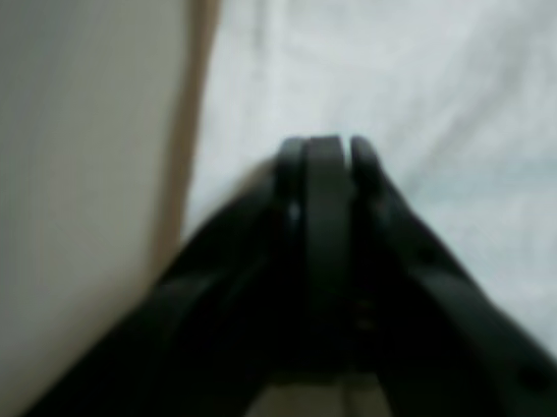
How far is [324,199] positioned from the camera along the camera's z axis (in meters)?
0.102

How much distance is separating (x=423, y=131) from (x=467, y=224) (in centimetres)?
2.5

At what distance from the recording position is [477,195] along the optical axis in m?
0.130

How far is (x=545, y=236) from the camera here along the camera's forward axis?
12.7 centimetres

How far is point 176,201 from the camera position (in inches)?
5.42

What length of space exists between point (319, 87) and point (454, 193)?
4.3 centimetres

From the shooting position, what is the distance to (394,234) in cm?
8.9

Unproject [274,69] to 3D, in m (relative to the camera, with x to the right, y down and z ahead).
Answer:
(-0.001, -0.035, 0.140)

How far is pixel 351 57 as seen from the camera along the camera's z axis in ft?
0.457

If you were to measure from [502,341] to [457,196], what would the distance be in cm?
6.9

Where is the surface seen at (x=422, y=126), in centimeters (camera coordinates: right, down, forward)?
(3.6, -2.0, 13.4)

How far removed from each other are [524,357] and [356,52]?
9.6cm

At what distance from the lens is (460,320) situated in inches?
2.73

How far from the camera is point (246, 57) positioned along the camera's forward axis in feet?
0.463

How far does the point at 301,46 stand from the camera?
0.140 metres

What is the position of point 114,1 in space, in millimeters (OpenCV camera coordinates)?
(-44, -56, 153)
